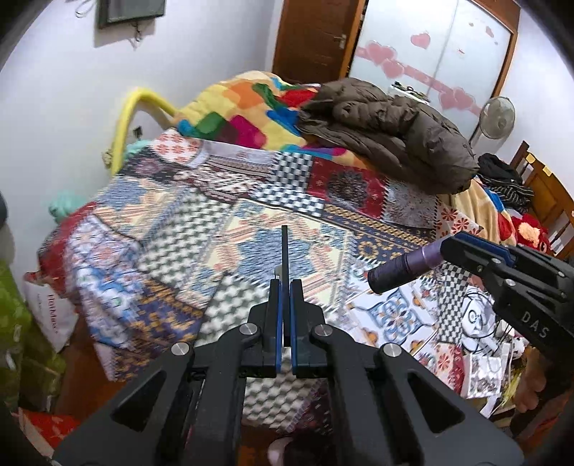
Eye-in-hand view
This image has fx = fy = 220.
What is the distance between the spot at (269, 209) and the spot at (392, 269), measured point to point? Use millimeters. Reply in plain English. It comes to 308 millimeters.
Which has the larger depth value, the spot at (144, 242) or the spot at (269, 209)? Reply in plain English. The spot at (269, 209), I'd say.
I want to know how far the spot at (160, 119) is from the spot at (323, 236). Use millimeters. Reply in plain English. It's about 1370 millimeters.
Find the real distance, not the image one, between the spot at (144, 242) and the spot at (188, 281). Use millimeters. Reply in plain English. Roughly 110 millimeters.
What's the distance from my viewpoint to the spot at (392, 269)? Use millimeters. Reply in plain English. 173 millimeters or so.
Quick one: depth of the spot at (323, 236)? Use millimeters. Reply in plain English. Maybe 415 millimeters.
